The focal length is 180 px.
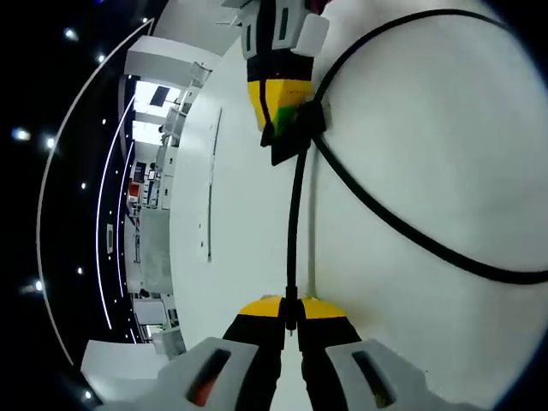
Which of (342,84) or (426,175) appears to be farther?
(342,84)

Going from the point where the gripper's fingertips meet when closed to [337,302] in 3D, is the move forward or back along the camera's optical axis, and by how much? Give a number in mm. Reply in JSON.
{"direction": "back", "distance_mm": 21}

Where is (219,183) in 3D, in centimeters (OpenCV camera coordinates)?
(-10.4, -4.0, 25.7)

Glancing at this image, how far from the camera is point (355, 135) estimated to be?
0.104 m

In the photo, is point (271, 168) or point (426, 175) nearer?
point (426, 175)

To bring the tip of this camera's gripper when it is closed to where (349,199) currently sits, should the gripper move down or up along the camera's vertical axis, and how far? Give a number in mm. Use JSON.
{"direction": "up", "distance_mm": 57}

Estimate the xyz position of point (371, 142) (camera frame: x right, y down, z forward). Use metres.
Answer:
(0.050, -0.041, 0.096)

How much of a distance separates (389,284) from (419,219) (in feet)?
0.126

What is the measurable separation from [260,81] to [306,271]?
144 mm

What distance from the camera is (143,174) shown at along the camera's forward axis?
3738 millimetres

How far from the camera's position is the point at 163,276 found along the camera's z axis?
72.0 centimetres

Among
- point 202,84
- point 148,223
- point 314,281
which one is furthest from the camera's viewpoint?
point 202,84

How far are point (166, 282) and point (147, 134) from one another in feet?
18.294

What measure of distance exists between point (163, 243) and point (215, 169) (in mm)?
725

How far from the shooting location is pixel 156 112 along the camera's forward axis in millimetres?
3739

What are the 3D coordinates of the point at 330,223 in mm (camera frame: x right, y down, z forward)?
(27, 9, 114)

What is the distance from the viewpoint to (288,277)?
102 mm

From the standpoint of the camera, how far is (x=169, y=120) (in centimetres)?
181.4

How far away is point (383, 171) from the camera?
9.1 cm

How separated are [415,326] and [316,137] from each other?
136mm

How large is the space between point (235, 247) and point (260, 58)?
0.635ft

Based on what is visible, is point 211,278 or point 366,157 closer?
point 366,157

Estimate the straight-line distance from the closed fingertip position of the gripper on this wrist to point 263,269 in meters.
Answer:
0.043

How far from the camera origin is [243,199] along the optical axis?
19.7cm

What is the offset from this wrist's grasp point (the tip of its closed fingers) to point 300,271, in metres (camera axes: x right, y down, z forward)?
(0.011, -0.005, 0.005)

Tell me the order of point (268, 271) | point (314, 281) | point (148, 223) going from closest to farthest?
point (314, 281)
point (268, 271)
point (148, 223)

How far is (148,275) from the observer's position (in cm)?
68.0
